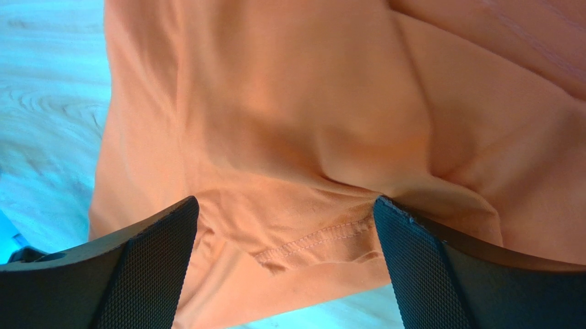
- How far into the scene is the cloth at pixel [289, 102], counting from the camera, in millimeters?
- 137 millimeters
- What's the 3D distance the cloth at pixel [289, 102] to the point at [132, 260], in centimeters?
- 8.9 centimeters
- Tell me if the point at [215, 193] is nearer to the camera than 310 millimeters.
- yes
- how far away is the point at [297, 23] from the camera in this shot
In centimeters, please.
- 12.1 centimeters
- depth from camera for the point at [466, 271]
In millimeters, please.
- 72 millimeters
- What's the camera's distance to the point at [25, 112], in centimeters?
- 29.3 centimeters
